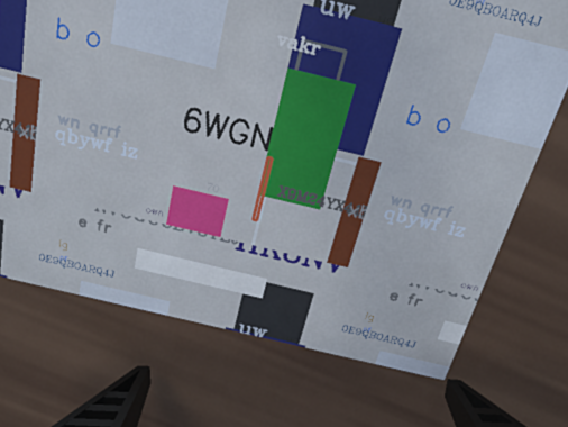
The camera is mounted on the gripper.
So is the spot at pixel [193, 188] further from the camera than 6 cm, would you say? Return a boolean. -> True
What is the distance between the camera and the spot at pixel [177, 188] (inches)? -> About 5.2 in.
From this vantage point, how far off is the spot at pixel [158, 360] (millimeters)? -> About 147 mm.
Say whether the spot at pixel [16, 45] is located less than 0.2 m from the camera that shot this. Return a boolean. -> True
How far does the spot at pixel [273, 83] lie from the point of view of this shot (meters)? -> About 0.123 m.
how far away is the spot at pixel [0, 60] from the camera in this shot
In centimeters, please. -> About 12.2 cm.
